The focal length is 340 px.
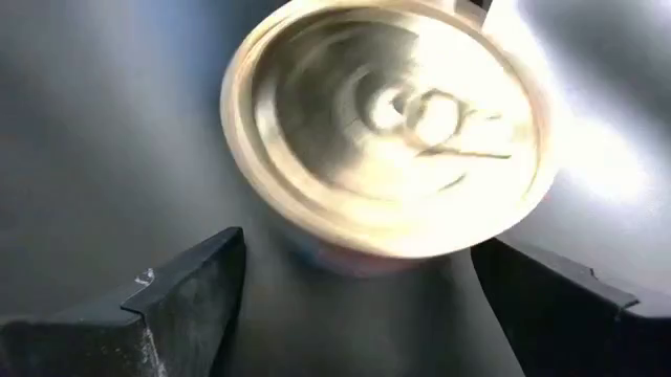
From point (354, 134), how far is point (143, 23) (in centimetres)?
13.1

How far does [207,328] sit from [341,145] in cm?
5.4

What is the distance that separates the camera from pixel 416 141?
0.08 meters

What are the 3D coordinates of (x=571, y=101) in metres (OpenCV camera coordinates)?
(0.108, -0.039, 0.154)

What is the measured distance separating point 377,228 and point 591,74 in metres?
0.16

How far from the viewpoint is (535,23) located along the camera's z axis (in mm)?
174

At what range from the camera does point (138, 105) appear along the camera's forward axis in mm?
135

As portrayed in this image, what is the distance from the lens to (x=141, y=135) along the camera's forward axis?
0.13 m

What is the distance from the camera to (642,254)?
0.411ft

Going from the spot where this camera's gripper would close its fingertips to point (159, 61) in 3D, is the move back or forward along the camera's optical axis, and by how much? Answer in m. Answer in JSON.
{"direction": "forward", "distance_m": 0.036}

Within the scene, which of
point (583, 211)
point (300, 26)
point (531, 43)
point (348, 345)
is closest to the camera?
point (300, 26)

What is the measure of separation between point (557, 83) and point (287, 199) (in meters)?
0.15

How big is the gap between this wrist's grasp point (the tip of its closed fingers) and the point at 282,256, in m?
0.03

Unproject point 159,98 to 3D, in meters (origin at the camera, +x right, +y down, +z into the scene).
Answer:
(-0.070, -0.036, 0.137)

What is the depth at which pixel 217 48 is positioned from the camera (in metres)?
0.15

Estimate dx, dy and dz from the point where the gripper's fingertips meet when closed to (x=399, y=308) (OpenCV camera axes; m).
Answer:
(0.011, 0.021, 0.001)

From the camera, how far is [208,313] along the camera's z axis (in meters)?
0.08

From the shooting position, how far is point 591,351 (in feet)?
0.21

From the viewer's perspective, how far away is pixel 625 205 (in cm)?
13.4

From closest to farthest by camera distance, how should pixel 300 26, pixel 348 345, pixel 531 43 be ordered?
1. pixel 300 26
2. pixel 348 345
3. pixel 531 43

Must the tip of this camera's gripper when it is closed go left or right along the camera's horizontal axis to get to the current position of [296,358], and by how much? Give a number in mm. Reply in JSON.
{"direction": "left", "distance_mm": 22}

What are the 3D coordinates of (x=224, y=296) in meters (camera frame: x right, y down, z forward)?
(-0.029, 0.029, 0.091)

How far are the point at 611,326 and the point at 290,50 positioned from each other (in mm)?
87

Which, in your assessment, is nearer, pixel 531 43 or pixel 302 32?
pixel 302 32

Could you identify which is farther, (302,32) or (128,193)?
(128,193)

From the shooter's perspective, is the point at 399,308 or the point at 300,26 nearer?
the point at 300,26

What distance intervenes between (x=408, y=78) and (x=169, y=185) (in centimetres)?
9.0
